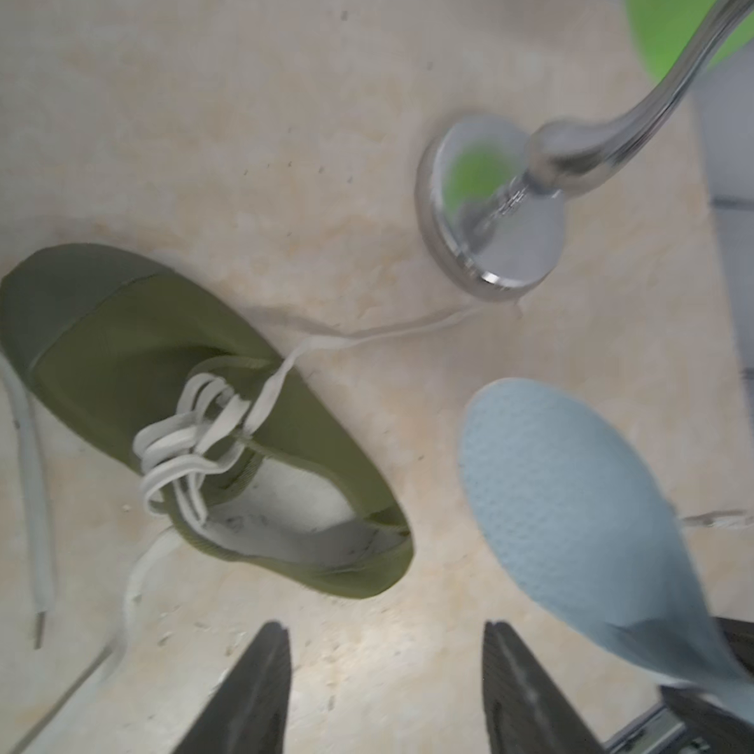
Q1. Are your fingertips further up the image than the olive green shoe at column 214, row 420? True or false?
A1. False.

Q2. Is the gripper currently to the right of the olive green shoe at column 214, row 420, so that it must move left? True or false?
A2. true

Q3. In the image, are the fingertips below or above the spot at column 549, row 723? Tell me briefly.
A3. In the image, the fingertips are above the spot at column 549, row 723.

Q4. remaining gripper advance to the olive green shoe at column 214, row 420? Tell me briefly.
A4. About 115 millimetres along the axis.

